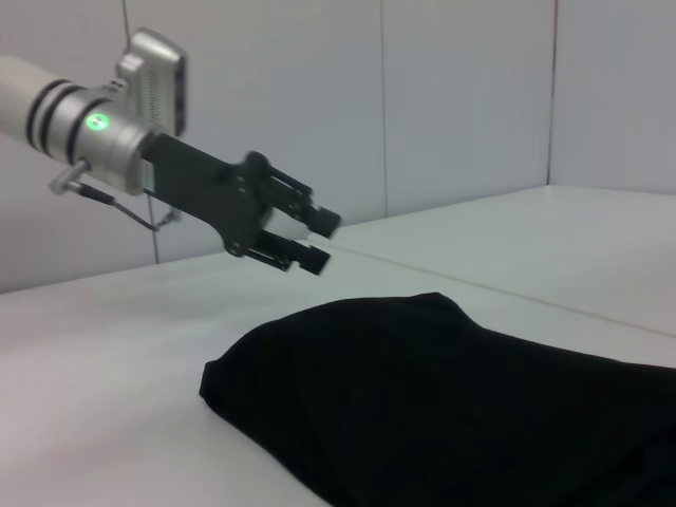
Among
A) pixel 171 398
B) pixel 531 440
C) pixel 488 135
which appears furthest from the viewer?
pixel 488 135

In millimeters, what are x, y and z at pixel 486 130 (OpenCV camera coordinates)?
(250, -220, 1132)

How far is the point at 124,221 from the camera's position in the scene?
2.626ft

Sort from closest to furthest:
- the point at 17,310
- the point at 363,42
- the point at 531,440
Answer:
the point at 531,440
the point at 17,310
the point at 363,42

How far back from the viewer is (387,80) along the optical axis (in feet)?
3.249

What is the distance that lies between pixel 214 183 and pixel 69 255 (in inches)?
14.83

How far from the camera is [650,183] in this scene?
3.560ft

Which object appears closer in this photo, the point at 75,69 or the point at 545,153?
the point at 75,69

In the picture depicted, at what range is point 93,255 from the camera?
30.90 inches

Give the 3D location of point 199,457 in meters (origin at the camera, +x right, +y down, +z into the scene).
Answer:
(-0.082, 0.114, 0.363)

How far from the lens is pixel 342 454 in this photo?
352mm

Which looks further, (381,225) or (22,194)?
(381,225)

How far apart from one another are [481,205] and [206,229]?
0.483m

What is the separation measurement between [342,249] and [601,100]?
1.923 feet

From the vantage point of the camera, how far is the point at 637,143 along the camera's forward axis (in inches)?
42.78

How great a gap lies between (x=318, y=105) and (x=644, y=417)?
67.1 cm

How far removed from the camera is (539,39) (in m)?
1.150

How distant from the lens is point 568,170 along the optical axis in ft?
3.928

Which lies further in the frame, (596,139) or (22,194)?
(596,139)

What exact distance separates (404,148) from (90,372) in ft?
2.209

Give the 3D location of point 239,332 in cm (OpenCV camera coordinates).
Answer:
(-9.2, 6.7, 55.9)

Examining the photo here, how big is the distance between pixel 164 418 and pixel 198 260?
1.432 ft

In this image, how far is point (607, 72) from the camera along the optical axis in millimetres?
1098
